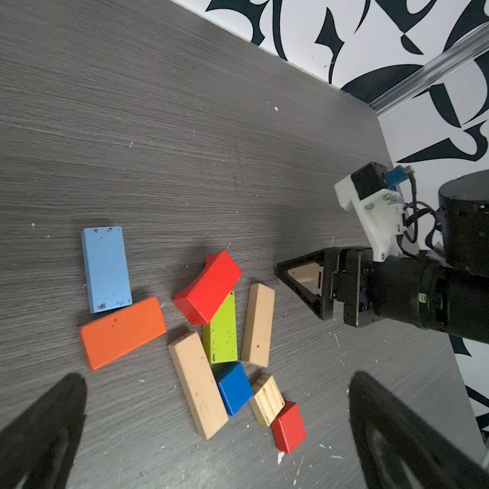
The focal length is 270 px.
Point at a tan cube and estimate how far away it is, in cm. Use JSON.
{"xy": [266, 399], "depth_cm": 26.2}
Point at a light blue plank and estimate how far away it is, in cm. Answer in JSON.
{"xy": [106, 269], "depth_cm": 21.1}
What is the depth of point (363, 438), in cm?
8.3
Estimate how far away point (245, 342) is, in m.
0.275
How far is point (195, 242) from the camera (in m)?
0.282
